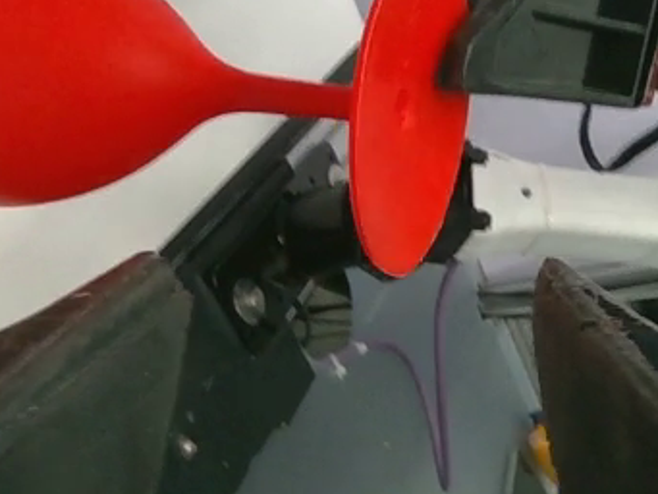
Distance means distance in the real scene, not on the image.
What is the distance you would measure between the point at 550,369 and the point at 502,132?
74.3cm

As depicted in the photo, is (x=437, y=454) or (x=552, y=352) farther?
(x=437, y=454)

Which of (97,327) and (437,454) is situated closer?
(97,327)

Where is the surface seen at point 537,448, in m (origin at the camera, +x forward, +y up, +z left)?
(0.938, -0.223, -0.233)

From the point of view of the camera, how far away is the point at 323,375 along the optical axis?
64.0 cm

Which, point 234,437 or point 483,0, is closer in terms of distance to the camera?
point 483,0

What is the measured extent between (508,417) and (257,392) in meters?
0.449

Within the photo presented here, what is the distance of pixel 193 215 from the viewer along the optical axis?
551 mm

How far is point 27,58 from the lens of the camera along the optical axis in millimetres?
188

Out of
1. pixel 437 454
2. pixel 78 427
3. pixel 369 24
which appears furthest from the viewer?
pixel 437 454

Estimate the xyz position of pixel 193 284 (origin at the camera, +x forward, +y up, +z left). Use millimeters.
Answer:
(525, -22, 82)

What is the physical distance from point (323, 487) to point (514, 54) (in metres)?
0.456

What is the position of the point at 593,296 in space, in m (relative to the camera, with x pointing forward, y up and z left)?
(0.118, -0.007, -0.038)

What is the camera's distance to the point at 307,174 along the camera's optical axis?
0.654 m

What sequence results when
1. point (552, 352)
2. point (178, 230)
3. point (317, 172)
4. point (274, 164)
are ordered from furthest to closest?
point (317, 172) → point (274, 164) → point (178, 230) → point (552, 352)

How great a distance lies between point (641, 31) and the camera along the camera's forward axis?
24.2 centimetres

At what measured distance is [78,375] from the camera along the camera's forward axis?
0.339 feet

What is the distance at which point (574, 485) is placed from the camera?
0.113 metres

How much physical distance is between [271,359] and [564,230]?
0.216 metres

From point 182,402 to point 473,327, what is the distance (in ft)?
1.498

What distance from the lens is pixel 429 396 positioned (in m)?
0.778

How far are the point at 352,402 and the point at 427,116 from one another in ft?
1.616

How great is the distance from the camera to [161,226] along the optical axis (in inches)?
20.43
